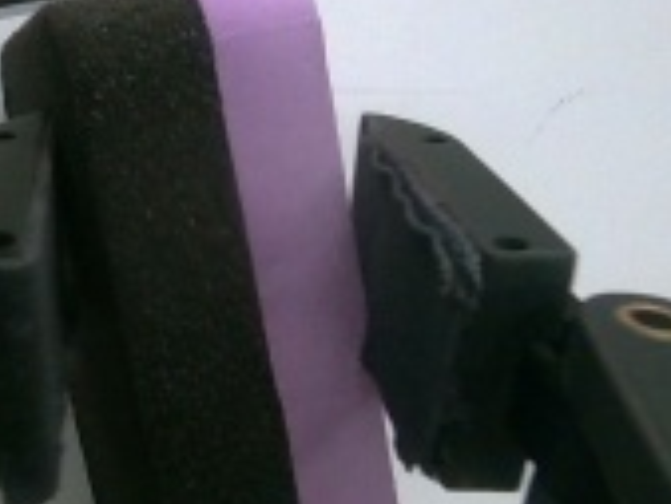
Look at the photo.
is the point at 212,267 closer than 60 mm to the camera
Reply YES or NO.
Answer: NO
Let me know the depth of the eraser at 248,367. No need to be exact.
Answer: roughly 105 mm
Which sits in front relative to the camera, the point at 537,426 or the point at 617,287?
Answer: the point at 537,426
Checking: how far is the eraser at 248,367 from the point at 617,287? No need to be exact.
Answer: roughly 103 mm
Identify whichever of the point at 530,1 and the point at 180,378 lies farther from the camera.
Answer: the point at 530,1
